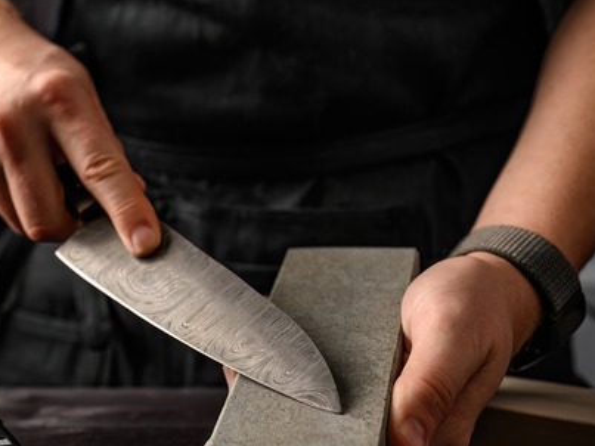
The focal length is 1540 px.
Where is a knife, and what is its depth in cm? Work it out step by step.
Pixel: (200, 304)
Opposite edges: (58, 169), (341, 408)
Apparent span = √((341 - 58)² + (408 - 169)²) = 370 px
Physical span ≈ 20.9 cm
Distance = focal length · physical span / apparent span = 1540 · 20.9 / 370 = 87.0 cm
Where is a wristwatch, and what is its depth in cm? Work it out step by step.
Pixel: (542, 281)
Opposite edges: (502, 226), (566, 343)
Apparent span = √((566 - 502)² + (343 - 226)²) = 133 px
Physical span ≈ 7.7 cm
Distance = focal length · physical span / apparent span = 1540 · 7.7 / 133 = 89.2 cm
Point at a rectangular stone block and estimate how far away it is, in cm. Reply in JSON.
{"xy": [300, 440], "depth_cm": 77.2}
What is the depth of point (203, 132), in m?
1.09
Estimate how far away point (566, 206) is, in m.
0.92
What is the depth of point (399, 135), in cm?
107.4
